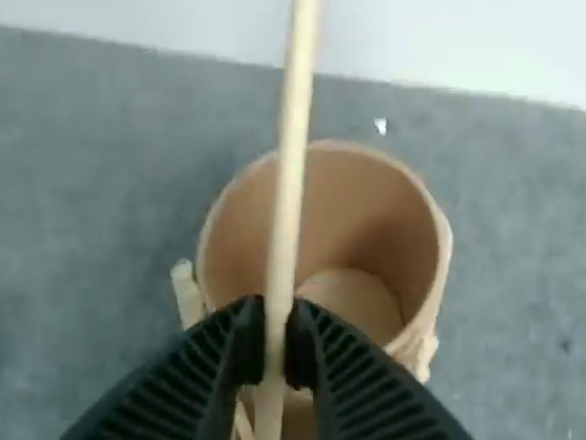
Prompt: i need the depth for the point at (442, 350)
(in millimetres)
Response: 322 mm.

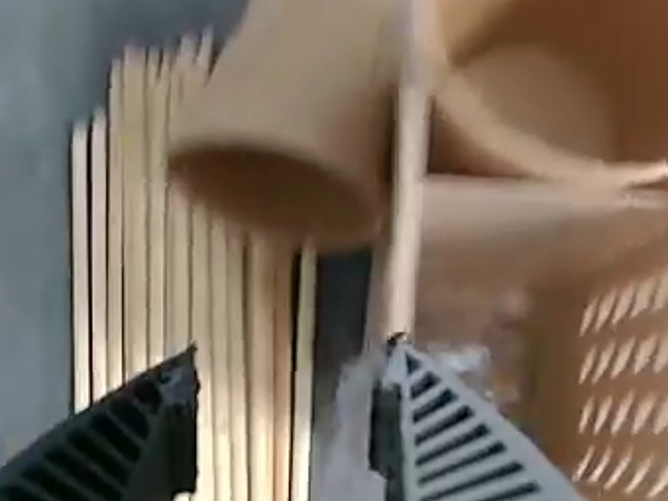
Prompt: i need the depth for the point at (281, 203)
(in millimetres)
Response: 318 mm.

